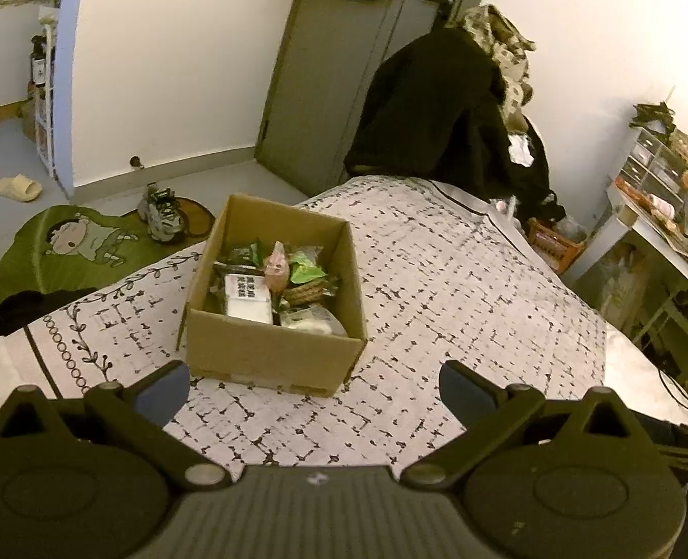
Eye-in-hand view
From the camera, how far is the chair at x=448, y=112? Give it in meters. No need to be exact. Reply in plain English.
Along the camera's viewing axis, the chair at x=448, y=112 is 0.67 m out.
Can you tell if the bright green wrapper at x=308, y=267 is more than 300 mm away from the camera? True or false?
true
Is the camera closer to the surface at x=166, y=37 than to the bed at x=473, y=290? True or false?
false
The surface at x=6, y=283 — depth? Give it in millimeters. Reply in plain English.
The surface at x=6, y=283 sits 728 mm from the camera.
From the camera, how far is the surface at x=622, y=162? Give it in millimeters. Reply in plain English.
In camera coordinates, the surface at x=622, y=162 has a depth of 771 mm.
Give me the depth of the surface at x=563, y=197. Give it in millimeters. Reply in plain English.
In this image, the depth of the surface at x=563, y=197 is roughly 991 mm.
